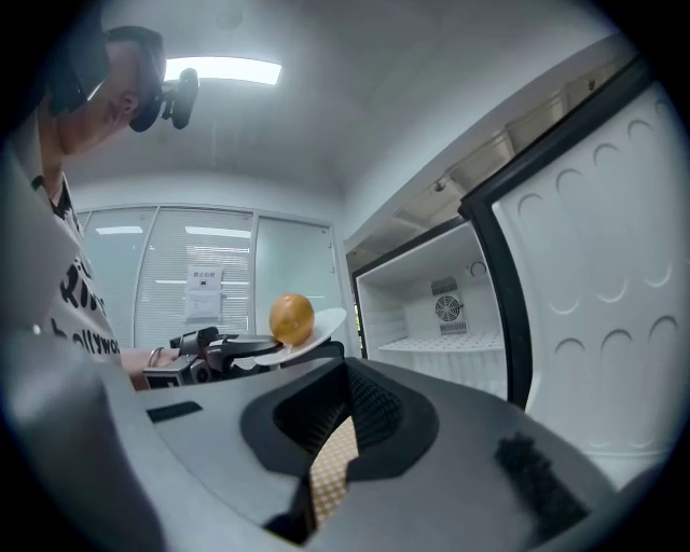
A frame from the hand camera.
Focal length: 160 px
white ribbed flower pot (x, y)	No white ribbed flower pot in view.
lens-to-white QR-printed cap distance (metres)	No white QR-printed cap in view.
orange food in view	Yes.
